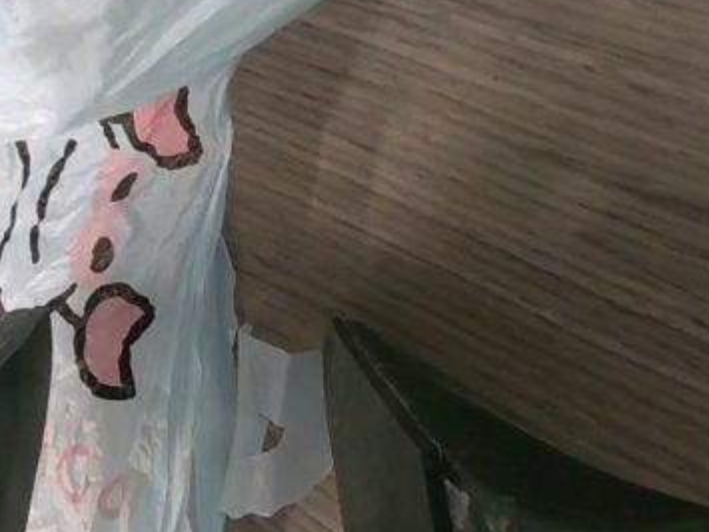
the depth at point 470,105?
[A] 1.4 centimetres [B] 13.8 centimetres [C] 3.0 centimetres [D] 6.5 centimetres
B
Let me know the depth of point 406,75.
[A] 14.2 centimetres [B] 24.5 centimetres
A
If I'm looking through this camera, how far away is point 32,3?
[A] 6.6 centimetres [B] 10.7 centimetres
B
